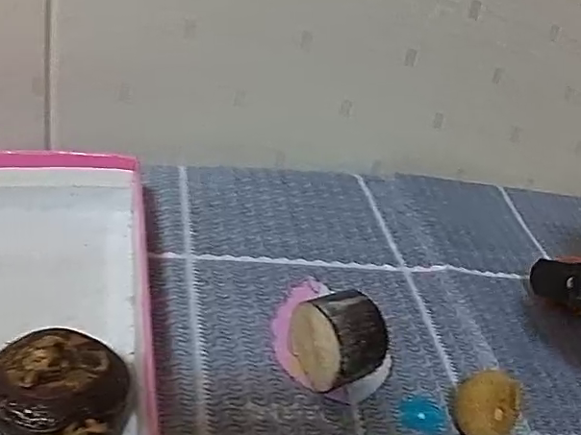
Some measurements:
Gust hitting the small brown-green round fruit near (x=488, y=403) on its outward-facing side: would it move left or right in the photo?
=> left
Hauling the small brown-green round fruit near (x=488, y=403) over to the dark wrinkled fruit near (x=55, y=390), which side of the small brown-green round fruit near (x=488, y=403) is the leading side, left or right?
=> left
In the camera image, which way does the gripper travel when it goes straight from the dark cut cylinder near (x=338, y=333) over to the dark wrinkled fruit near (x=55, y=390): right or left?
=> left
